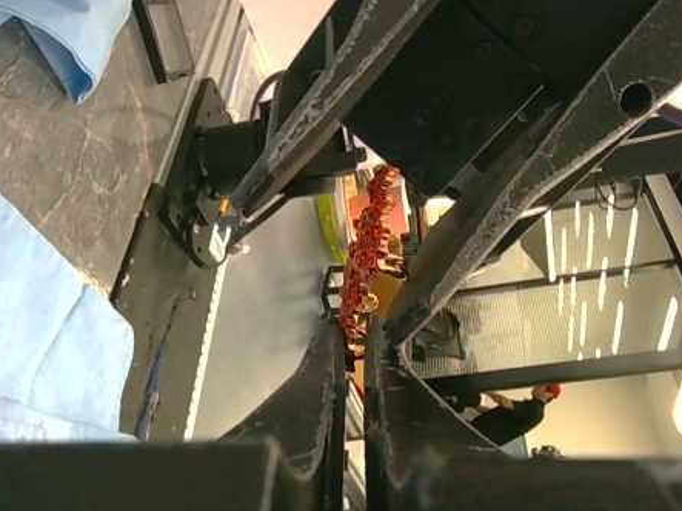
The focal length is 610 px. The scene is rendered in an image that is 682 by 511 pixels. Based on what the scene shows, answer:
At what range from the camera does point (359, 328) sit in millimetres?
131

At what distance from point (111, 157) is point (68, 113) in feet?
0.156

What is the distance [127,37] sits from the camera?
1.545 ft

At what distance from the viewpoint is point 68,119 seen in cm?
38.5

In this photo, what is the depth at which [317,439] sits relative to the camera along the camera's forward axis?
0.247 feet

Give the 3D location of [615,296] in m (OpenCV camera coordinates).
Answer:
(1.975, 0.294, 4.257)

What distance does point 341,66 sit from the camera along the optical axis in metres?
0.129

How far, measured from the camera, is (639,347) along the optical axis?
415.6cm

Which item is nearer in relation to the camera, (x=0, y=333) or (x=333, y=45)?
(x=333, y=45)

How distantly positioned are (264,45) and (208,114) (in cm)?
27.8

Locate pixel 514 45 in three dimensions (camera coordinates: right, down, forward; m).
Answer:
(0.048, -0.057, 0.162)

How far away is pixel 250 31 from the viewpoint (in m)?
0.786

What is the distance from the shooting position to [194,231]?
20.33 inches

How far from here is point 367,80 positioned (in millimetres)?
134

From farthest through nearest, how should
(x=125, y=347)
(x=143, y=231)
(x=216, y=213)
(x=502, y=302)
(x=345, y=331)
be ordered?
(x=502, y=302)
(x=216, y=213)
(x=143, y=231)
(x=125, y=347)
(x=345, y=331)

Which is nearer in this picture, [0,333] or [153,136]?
[0,333]

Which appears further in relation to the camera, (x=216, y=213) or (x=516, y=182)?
(x=216, y=213)

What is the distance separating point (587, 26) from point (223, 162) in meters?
0.417

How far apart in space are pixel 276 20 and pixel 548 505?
831 mm

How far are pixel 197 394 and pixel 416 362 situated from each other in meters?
3.790

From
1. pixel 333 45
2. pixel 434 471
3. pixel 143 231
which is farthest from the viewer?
pixel 143 231

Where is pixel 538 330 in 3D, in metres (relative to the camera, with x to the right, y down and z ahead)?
(1.431, 0.541, 4.324)

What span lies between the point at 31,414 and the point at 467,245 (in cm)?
25.3
